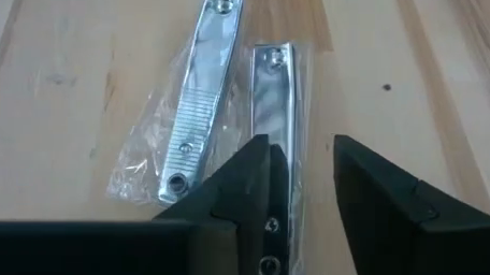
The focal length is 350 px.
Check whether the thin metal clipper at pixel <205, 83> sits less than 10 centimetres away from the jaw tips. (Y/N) Y
